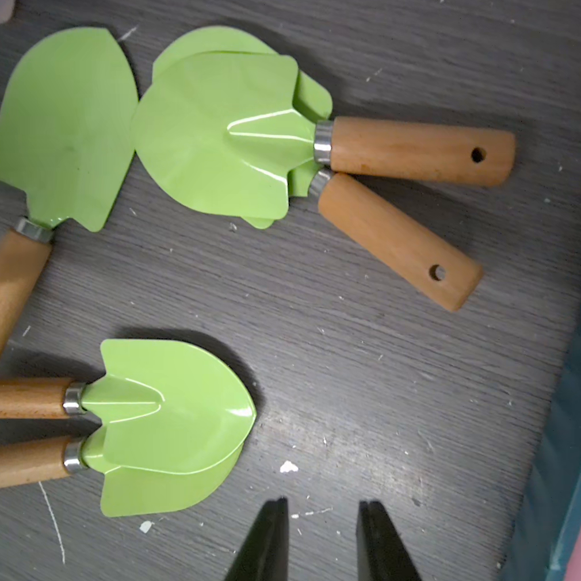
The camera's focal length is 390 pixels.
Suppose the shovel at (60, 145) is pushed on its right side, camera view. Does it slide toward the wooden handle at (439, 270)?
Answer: no
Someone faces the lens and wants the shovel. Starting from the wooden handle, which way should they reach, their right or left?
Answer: right
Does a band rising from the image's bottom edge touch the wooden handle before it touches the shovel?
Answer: yes
